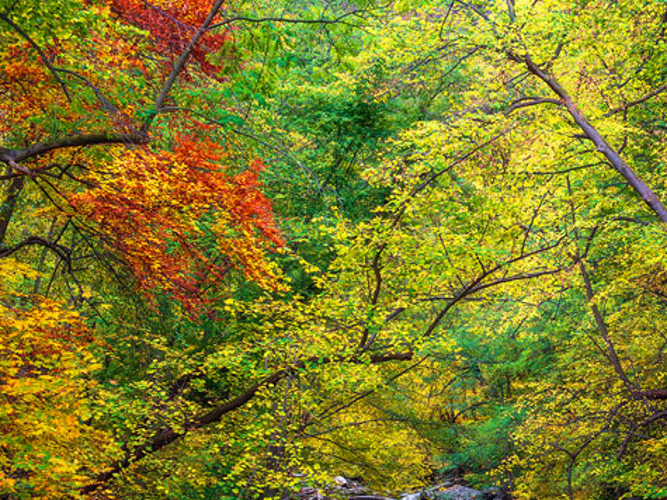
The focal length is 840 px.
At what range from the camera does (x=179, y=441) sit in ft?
43.4

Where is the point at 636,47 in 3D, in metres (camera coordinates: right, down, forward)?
(4.43, -2.93, 12.07)

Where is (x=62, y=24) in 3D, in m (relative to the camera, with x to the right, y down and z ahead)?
(-2.81, -2.34, 9.68)

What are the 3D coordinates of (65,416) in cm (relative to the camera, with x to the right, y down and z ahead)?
(-297, 191, 976)

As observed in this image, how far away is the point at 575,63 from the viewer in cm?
1557

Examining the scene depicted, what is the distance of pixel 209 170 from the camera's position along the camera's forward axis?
41.4ft

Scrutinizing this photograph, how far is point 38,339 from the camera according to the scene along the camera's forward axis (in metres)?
10.1

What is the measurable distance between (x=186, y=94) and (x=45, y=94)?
1903mm

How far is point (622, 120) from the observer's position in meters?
14.0

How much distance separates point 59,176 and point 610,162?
7861 millimetres

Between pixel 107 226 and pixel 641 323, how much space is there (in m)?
12.0

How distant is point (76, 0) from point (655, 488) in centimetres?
1358

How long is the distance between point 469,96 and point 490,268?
2.93 m

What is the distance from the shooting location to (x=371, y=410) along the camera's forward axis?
59.8ft

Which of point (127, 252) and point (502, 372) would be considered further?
point (502, 372)

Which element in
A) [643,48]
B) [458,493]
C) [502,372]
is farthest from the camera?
[458,493]

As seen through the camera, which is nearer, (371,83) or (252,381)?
(252,381)

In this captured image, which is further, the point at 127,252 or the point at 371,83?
the point at 371,83

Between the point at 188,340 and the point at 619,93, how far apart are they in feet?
28.2

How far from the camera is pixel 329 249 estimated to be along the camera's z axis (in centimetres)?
1704

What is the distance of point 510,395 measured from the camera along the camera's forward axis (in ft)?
90.5

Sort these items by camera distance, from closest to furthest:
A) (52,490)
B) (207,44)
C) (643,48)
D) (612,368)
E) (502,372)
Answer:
1. (52,490)
2. (643,48)
3. (207,44)
4. (612,368)
5. (502,372)

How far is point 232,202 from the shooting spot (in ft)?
37.8
